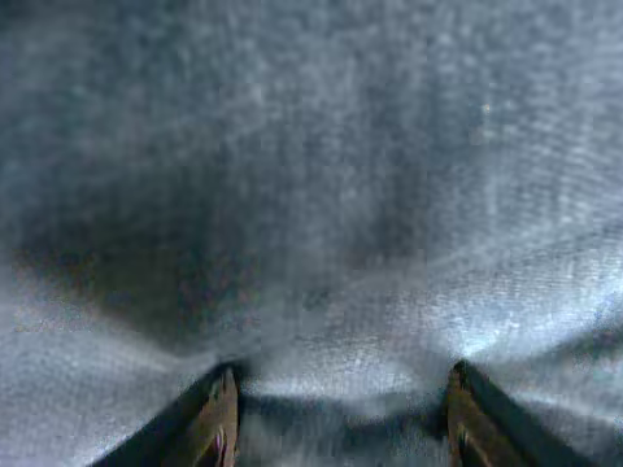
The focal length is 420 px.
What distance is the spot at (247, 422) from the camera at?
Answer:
around 104 mm
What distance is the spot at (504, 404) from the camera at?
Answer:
around 69 mm
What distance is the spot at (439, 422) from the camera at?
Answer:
around 107 mm
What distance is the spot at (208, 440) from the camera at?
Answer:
around 76 mm
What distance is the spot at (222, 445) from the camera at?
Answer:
around 86 mm
